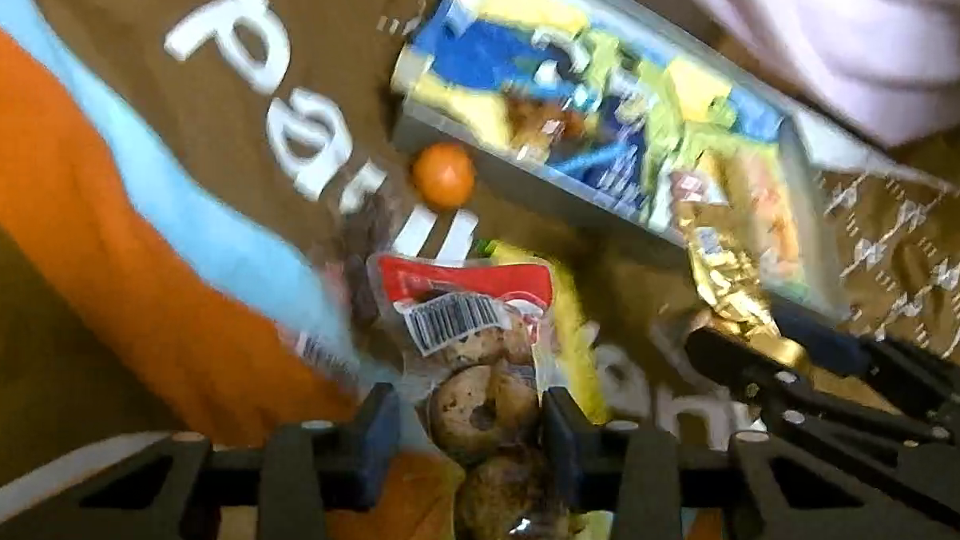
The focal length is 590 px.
2 inches wide hole, the orange ball at (441, 169) pass or not
[a] Yes
[b] No
a
